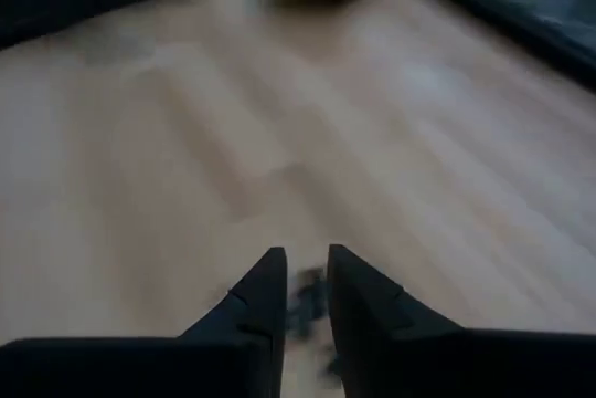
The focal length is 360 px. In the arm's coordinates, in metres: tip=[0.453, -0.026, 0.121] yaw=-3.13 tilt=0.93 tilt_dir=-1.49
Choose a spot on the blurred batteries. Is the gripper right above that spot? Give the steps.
Blurred batteries: at (302, 310)
Where the gripper would land: (301, 345)
Error right in the picture: about 0.002 m
Error up in the picture: about 0.021 m
Picture right, in the arm's axes = (cos(yaw), sin(yaw)) = (cos(-3.13), sin(-3.13)) = (-1.000, -0.012)
Picture up, in the arm's axes = (-sin(yaw), cos(yaw)) = (0.012, -1.000)
Move = error right * picture right + error up * picture up = 0.002 * (-1.000, -0.012) + 0.021 * (0.012, -1.000) = (-0.002, -0.021) m
Target = tip + move = (0.453, -0.026) + (-0.002, -0.021) = (0.451, -0.047) m
Length of the move = sqrt((-0.002)^2 + (-0.021)^2) = 0.021 m
Lined up (within 0.02 m)? 0.021 >= 0.02, so no
